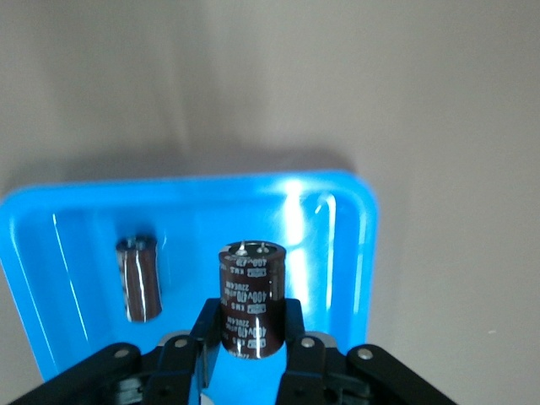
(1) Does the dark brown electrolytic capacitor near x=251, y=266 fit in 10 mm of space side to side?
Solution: No
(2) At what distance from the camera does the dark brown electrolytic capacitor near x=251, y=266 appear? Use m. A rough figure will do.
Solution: 0.13 m
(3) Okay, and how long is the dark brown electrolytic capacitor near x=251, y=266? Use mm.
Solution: 49 mm
